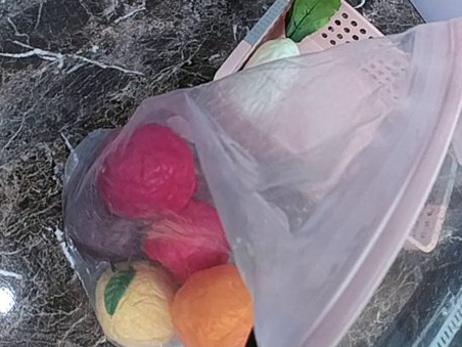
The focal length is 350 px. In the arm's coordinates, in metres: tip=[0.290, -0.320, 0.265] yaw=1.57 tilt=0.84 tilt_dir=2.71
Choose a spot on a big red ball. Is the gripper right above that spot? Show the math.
Big red ball: pixel (146, 180)
Where the gripper would land: (160, 276)
Offset right in the image: about -0.027 m
Offset up in the image: about 0.070 m
Image right, in the arm's axes = (cos(yaw), sin(yaw)) = (cos(1.57), sin(1.57)) = (0.001, 1.000)
Image up, in the arm's axes = (-sin(yaw), cos(yaw)) = (-1.000, 0.001)
Move = offset right * image right + offset up * image up = -0.027 * (0.001, 1.000) + 0.070 * (-1.000, 0.001) = (-0.070, -0.027) m
Goal = tip + move = (0.290, -0.320) + (-0.070, -0.027) = (0.220, -0.347) m
Length of the move = sqrt((-0.070)^2 + (-0.027)^2) = 0.075 m
Lined up (within 0.02 m)? 0.075 >= 0.02, so no
